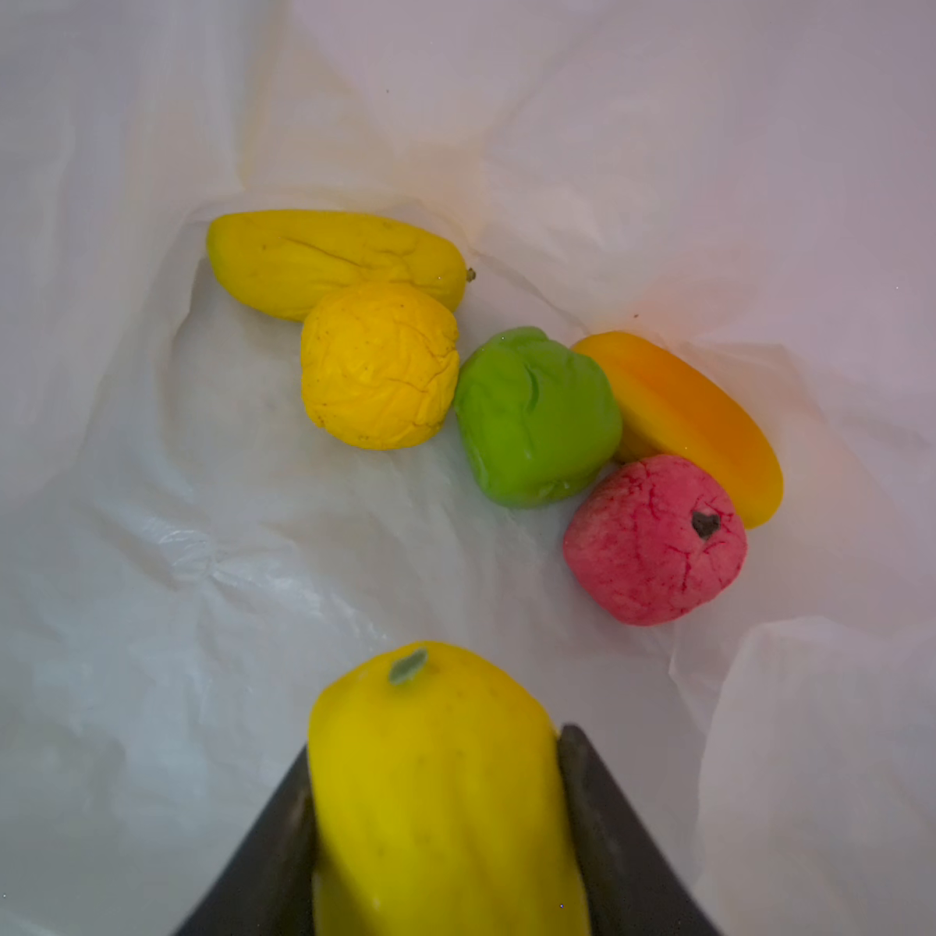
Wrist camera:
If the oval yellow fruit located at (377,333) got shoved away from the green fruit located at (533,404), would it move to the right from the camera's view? No.
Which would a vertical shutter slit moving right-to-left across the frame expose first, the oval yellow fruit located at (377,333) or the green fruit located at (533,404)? The green fruit.
